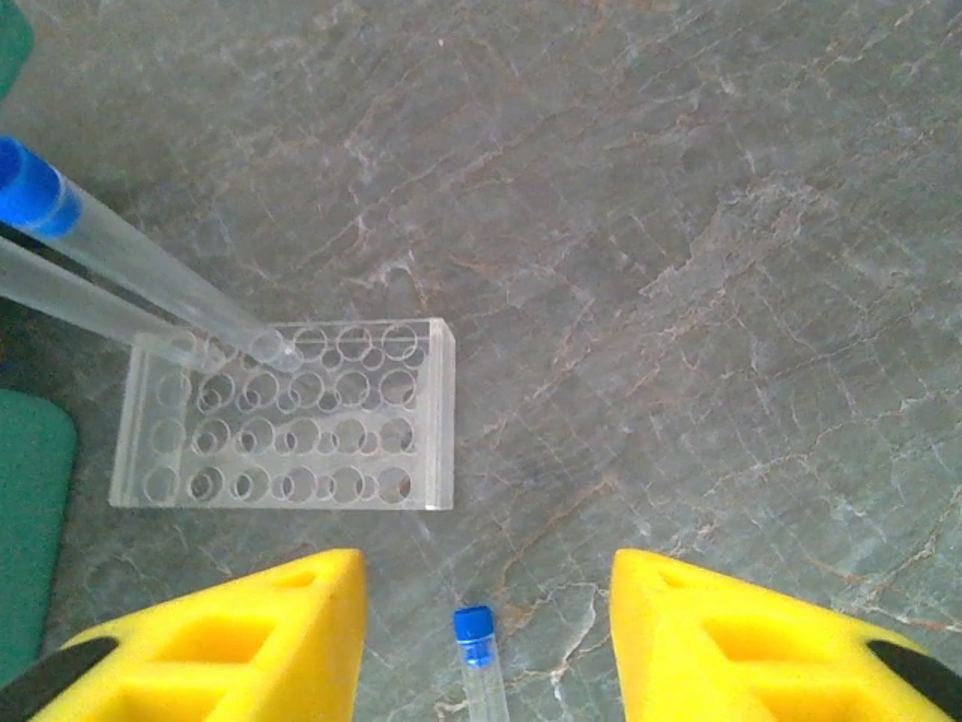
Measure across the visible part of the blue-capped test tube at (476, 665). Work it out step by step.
Physical span: about 1.5 cm
Opposite edges: (461, 668), (497, 662)
Span in pixels = sqrt((497 - 461)^2 + (668 - 662)^2) = 36 px
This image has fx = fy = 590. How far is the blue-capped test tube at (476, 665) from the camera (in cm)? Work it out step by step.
Distance = focal length * physical span / span in pixels = 590 * 1.5 / 36 = 24.6 cm
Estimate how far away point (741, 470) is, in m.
0.25
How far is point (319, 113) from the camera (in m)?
0.31
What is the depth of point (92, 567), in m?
0.26
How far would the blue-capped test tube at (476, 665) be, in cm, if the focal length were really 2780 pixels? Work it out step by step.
Distance = focal length * physical span / span in pixels = 2780 * 1.5 / 36 = 115.8 cm
